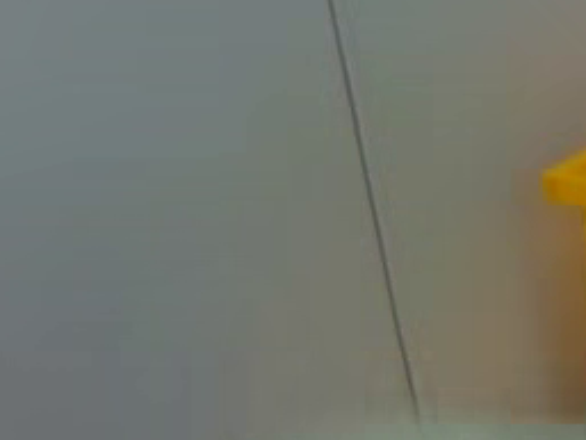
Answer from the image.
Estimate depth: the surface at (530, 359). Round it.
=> 52 cm
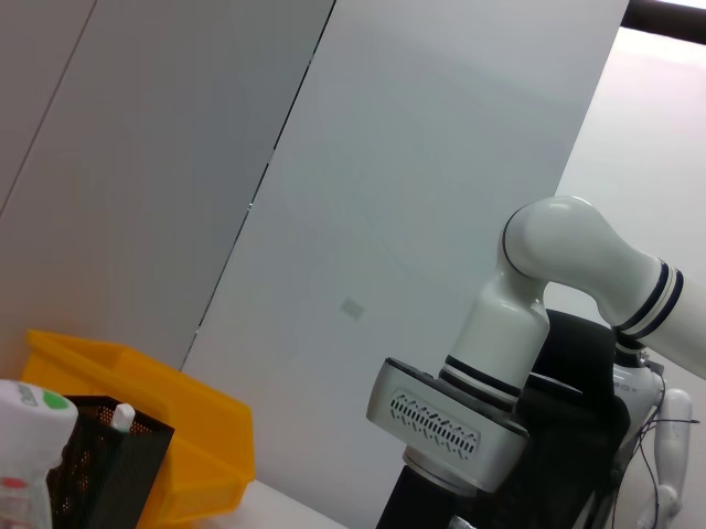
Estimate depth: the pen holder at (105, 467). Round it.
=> 47 cm
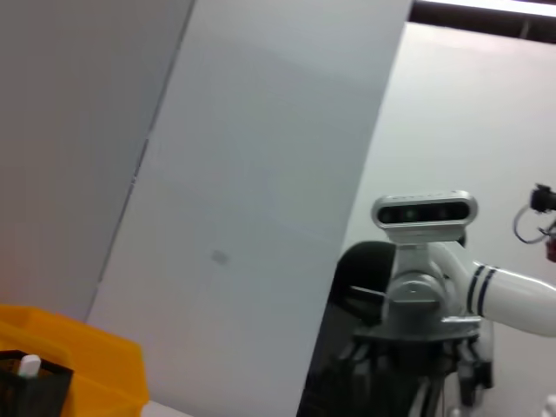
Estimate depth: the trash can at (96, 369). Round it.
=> 68 cm
